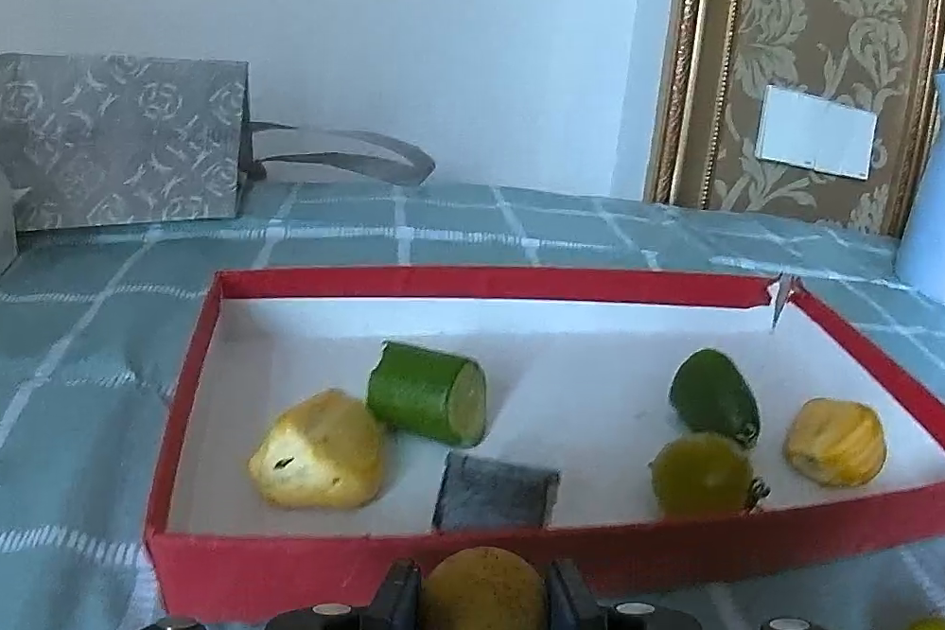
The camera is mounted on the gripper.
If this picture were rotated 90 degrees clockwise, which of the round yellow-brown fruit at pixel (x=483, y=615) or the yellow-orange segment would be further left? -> the round yellow-brown fruit
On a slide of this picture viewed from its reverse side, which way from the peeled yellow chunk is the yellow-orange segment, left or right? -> left
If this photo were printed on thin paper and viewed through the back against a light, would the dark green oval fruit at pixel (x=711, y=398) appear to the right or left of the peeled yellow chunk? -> left
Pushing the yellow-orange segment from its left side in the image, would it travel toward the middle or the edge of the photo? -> the edge
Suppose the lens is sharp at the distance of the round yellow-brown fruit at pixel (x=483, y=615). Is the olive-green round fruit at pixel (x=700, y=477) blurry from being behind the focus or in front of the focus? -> behind the focus
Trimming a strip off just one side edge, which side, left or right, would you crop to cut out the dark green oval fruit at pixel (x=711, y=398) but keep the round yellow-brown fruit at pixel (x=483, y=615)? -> right
